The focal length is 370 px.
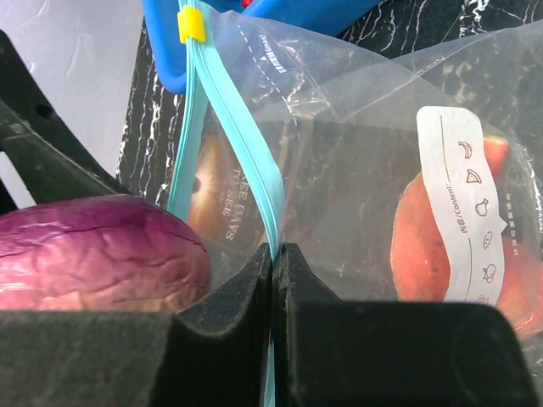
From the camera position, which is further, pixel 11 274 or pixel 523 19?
pixel 523 19

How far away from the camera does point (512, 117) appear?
28.9 cm

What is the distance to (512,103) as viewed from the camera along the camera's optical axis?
0.289 m

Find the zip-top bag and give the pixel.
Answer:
(377,119)

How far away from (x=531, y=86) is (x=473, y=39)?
64 mm

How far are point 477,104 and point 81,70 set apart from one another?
2.072 feet

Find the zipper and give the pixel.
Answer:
(228,128)

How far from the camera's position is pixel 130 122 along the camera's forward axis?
0.684 m

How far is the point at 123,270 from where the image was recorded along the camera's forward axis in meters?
0.093

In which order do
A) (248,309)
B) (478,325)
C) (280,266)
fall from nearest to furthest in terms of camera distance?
(478,325) → (248,309) → (280,266)

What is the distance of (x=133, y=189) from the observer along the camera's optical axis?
66.4 cm

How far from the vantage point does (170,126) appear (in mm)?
596

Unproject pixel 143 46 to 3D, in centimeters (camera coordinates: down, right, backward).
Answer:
(-27.8, -22.4, -66.5)

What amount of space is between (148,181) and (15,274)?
56.4 cm

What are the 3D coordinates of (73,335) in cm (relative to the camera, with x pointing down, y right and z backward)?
(1.2, -1.8, -3.3)

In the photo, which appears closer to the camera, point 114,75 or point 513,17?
point 513,17

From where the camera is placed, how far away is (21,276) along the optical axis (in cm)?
8.8

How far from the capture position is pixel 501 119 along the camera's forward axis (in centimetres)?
29.3
